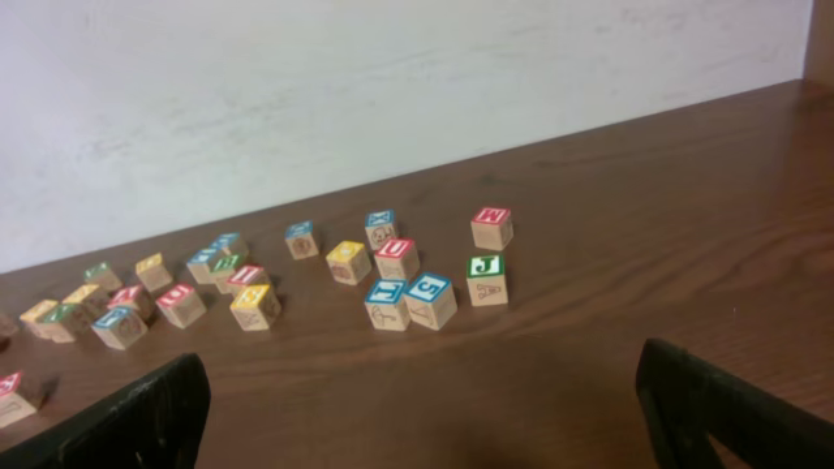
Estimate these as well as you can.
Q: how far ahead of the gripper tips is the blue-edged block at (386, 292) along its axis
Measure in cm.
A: 23
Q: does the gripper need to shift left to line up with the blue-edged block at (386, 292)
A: Yep.
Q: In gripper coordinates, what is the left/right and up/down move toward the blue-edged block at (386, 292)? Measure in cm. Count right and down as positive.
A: -2, 12
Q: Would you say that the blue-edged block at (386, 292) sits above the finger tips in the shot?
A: Yep.
